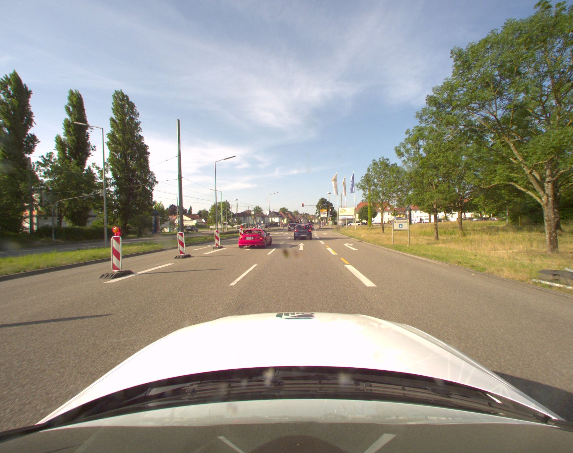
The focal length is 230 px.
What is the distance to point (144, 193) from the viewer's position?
50.6m

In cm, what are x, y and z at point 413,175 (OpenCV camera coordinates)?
(1025, -401, 1854)

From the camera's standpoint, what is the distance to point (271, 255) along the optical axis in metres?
11.4

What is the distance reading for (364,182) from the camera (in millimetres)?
29513

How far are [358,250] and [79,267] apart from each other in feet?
40.7

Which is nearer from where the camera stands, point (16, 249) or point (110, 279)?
point (110, 279)

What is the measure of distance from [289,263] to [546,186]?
36.2 feet

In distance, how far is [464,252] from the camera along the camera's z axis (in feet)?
34.9

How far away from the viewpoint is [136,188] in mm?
50025

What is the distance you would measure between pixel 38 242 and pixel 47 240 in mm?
840

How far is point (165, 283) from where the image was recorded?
615 cm

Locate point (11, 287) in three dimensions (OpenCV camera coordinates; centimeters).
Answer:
(-690, 150, 608)

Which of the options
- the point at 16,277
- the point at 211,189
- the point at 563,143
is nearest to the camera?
the point at 563,143

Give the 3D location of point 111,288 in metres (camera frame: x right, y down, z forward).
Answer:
(-4.17, 1.47, 5.73)

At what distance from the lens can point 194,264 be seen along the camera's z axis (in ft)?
29.5

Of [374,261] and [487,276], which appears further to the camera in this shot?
[374,261]

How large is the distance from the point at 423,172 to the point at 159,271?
1674cm

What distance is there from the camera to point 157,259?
1047cm

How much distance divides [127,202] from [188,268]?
2127 inches

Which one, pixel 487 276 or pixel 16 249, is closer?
pixel 487 276

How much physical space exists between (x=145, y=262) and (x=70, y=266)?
2354 mm

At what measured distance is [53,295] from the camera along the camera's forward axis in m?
5.21

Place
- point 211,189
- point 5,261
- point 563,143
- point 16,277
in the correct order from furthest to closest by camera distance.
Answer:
point 211,189
point 5,261
point 16,277
point 563,143
